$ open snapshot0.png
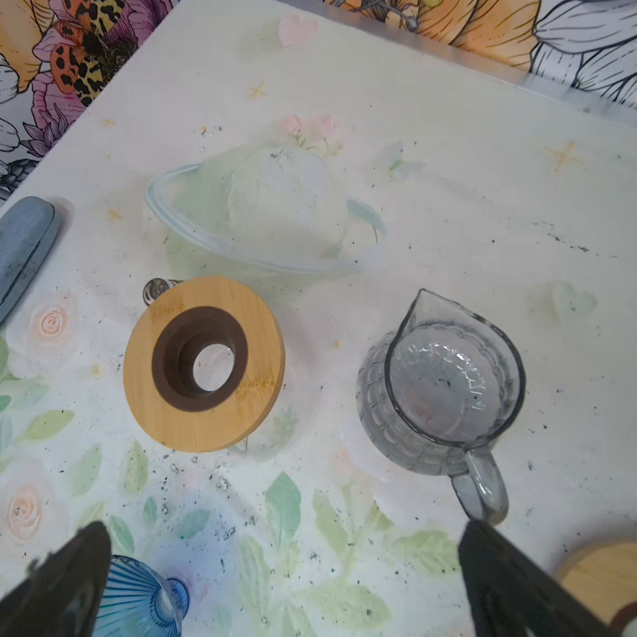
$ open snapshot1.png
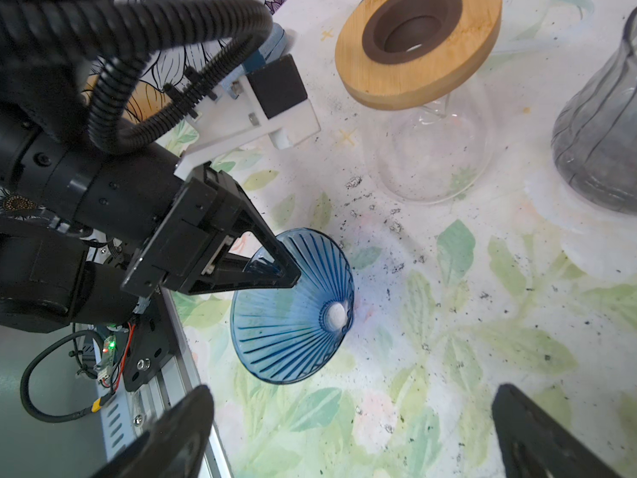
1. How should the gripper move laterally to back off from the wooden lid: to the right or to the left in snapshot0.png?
right
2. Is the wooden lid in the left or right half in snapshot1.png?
right
